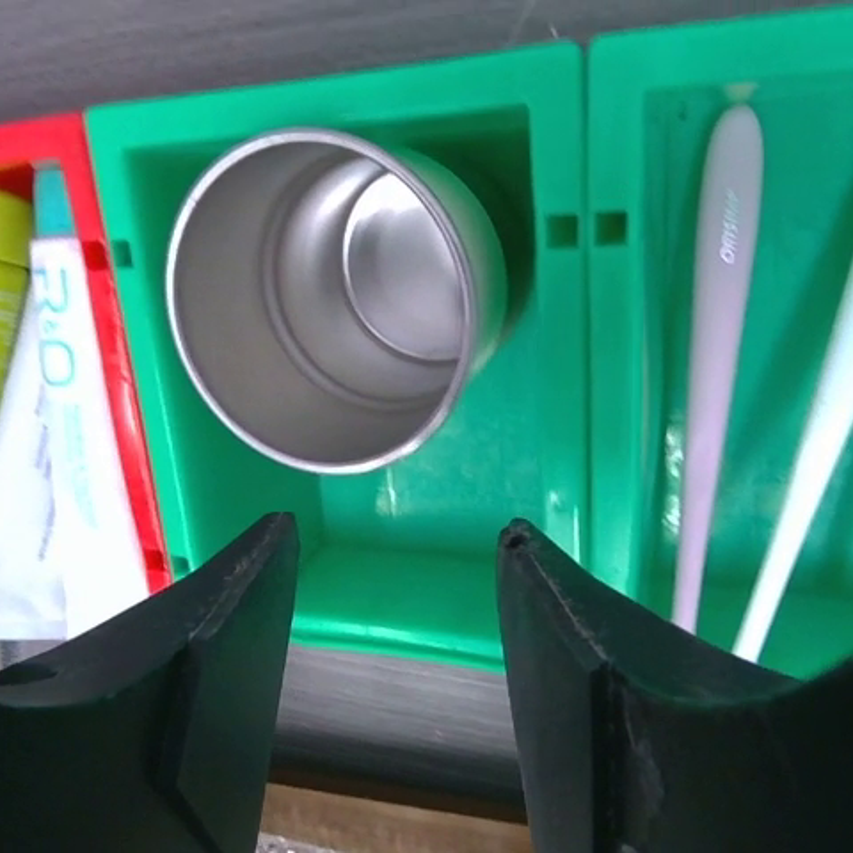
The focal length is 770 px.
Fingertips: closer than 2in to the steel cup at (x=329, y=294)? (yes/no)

No

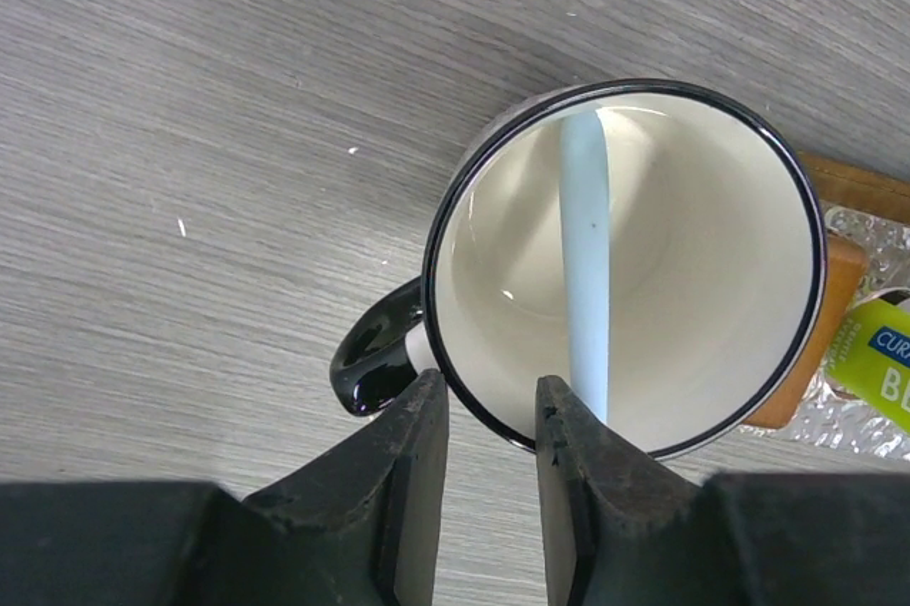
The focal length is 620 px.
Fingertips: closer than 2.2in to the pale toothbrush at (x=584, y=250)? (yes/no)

Yes

